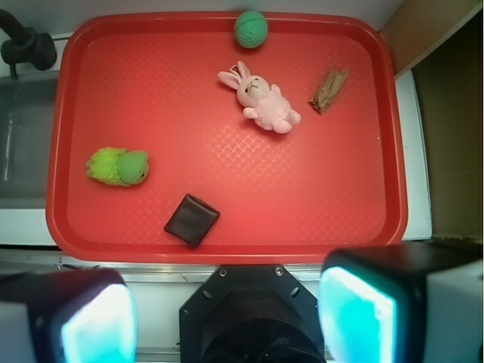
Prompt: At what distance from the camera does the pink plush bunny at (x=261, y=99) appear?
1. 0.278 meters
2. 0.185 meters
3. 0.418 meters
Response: 1

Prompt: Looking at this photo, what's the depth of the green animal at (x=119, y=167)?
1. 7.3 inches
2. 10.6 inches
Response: 2

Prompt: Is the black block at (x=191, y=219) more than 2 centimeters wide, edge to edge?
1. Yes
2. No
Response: 1

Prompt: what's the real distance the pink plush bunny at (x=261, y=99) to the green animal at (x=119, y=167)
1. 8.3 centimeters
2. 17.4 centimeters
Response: 2

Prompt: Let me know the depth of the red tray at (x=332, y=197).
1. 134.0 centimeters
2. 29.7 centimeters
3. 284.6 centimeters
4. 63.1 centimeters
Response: 2

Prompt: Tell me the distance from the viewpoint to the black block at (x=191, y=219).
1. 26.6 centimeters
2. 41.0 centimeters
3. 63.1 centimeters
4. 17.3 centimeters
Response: 1

